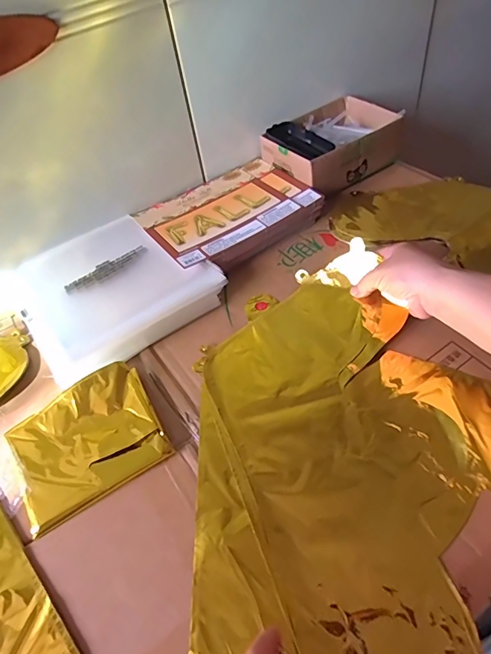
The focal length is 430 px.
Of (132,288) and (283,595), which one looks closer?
(283,595)

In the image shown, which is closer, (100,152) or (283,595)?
(283,595)

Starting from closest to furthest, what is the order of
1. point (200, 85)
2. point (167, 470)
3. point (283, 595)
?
point (283, 595), point (167, 470), point (200, 85)

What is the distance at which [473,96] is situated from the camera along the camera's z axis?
3.647 ft

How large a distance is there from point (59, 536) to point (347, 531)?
9.78 inches

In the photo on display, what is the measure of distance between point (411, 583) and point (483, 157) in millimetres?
1213

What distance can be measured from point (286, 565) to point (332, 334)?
0.232 m

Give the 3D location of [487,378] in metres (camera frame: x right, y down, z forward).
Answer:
(0.244, 0.052, 0.438)

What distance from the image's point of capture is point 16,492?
415mm

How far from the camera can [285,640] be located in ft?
1.037

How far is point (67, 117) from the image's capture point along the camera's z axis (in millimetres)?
532

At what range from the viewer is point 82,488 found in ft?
1.324

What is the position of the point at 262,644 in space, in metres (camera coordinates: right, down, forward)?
(0.010, 0.199, 0.271)

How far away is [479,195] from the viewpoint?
0.618 meters

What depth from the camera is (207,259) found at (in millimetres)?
554

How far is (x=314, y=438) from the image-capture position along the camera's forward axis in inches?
16.26

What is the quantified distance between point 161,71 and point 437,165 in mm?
885

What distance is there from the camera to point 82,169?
581 mm

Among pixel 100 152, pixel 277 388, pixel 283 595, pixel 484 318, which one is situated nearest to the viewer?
pixel 283 595

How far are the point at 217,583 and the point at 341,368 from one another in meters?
0.229

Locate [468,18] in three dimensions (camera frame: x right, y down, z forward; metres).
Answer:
(0.498, -0.689, 0.971)

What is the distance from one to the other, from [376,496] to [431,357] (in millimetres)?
168
